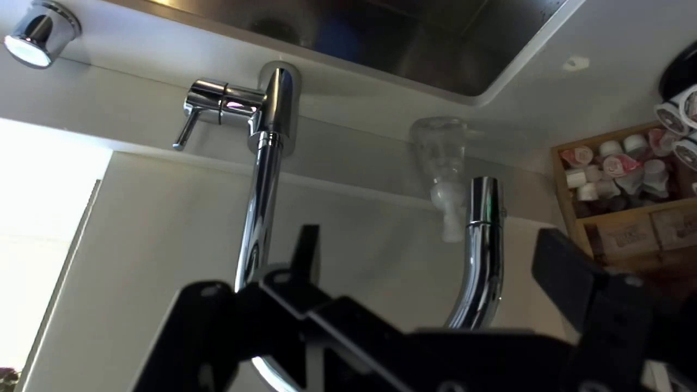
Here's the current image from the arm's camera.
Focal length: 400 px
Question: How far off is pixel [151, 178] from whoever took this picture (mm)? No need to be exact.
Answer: 469 mm

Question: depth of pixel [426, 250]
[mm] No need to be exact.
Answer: 557 mm

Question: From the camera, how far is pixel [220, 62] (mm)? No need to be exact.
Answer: 484 mm

